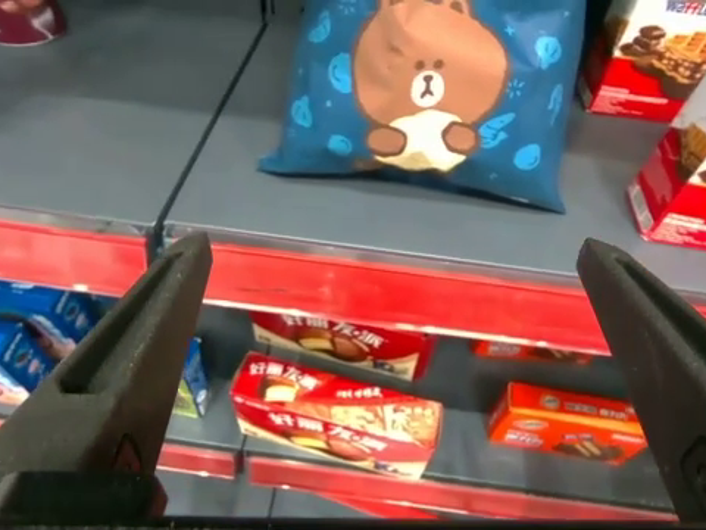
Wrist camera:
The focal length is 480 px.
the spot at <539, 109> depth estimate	26.7 cm
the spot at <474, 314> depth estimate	29.5 cm
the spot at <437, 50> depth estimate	24.9 cm
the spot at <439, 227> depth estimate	30.5 cm
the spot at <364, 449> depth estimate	57.3 cm
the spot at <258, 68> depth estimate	42.0 cm
